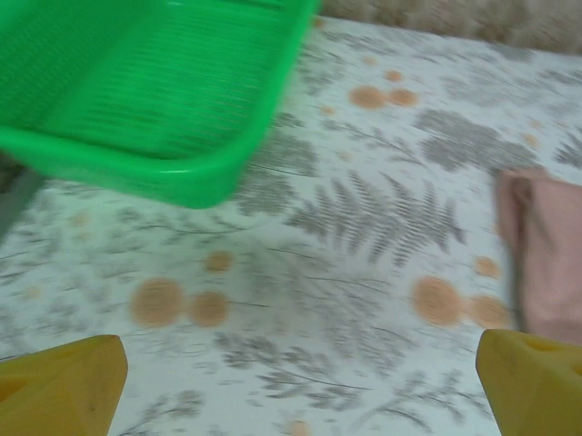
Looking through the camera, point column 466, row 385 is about 24.5 cm away.
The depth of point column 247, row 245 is 29.7 cm.
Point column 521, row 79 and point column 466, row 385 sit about 37.7 cm from each other.
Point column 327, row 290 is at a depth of 27.8 cm.
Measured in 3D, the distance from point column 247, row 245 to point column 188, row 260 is 4.9 cm.
